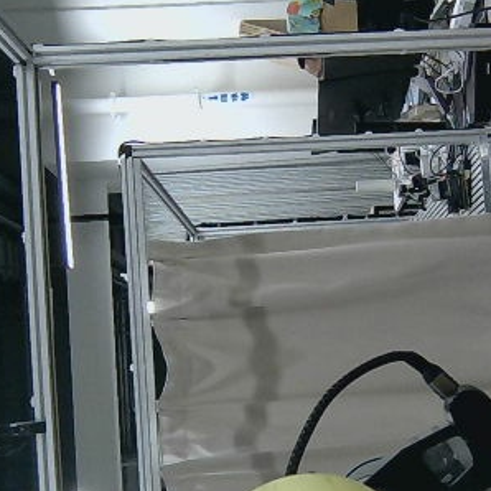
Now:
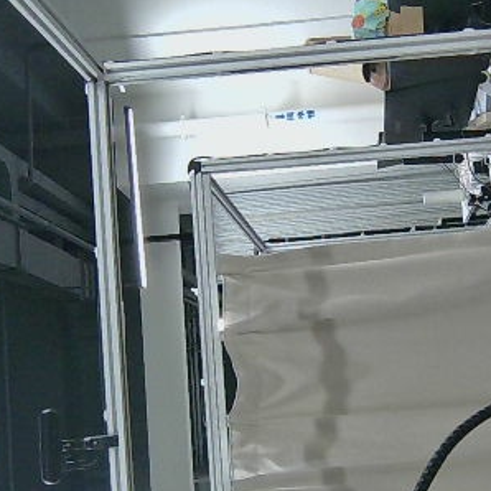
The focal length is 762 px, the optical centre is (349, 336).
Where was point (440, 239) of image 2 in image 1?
[371, 230]
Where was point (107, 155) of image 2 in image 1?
[36, 138]
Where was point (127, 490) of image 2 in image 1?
[54, 476]
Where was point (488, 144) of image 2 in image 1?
[419, 138]
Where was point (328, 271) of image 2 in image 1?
[260, 259]
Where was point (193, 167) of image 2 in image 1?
[124, 151]
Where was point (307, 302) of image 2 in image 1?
[238, 289]
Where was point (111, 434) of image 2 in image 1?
[38, 420]
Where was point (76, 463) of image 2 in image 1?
[2, 449]
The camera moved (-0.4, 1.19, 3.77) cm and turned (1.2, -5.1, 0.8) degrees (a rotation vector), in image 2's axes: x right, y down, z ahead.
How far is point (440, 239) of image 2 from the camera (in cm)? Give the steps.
Match in image 1: (371, 230)
Lens distortion: small
With the camera's turn undone = (371, 230) rotated by (-1.2, 5.1, -0.8) degrees = (438, 245)
Shift in y = 245 - 239 = 6 px, too small to triangulate
Depth by eye: about 191.9 cm
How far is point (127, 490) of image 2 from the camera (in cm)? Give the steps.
Match in image 1: (54, 476)
Lens distortion: small
With the camera's turn undone = (54, 476) rotated by (-1.2, 5.1, -0.8) degrees = (131, 492)
Shift in x = 131 - 127 = 4 px, too small to triangulate
Depth by eye: about 131.2 cm
